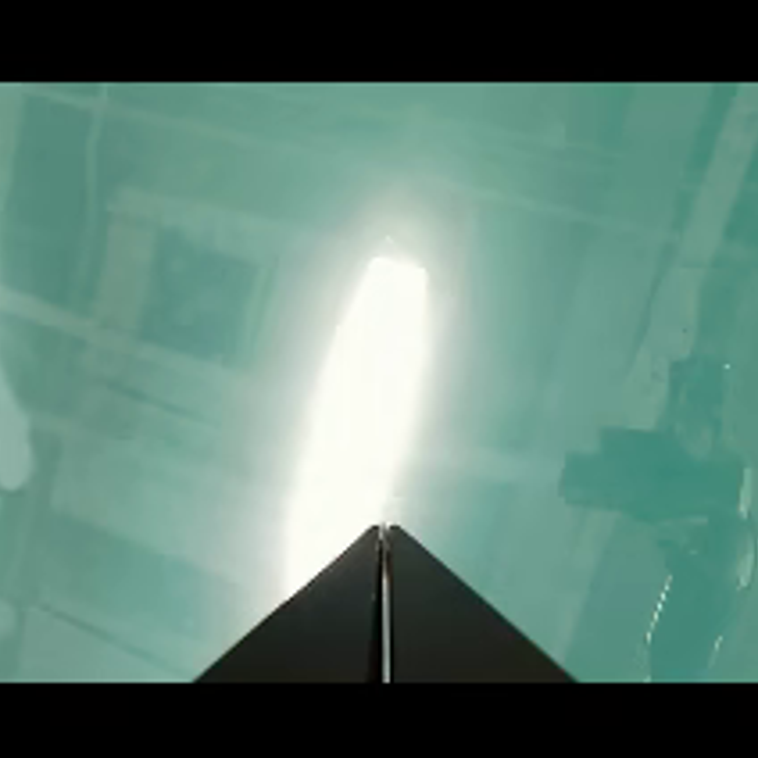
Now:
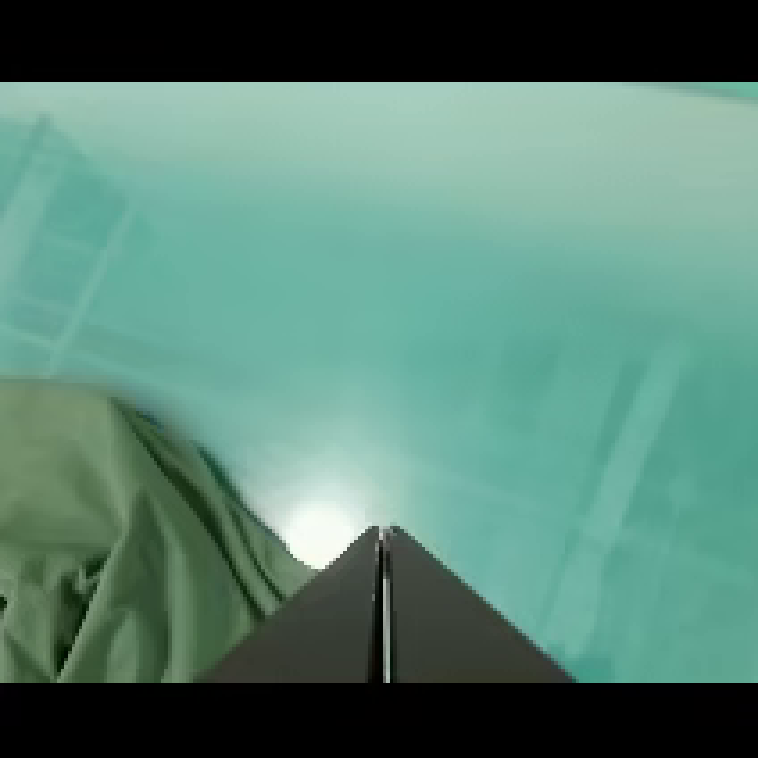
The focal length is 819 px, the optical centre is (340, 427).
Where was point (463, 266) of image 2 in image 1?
out of view
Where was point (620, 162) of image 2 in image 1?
out of view
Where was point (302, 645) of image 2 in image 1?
on the gripper
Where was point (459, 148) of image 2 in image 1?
out of view
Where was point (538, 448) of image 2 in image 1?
[567, 171]
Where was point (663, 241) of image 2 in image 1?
out of view
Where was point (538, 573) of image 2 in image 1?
[572, 351]
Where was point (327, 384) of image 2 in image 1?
[265, 115]
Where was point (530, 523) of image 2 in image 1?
[560, 282]
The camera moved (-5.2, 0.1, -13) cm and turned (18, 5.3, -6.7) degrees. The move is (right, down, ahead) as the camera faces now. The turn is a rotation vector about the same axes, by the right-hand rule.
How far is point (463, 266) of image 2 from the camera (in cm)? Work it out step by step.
Same point in image 1: out of view, so can't triangulate
Depth: about 53.2 cm
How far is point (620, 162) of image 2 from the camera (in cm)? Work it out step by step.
Same point in image 1: out of view, so can't triangulate
Depth: about 52.7 cm
